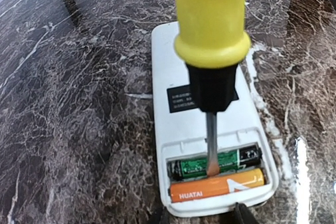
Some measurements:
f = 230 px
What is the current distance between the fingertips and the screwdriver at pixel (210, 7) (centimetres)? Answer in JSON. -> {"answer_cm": 8.7}
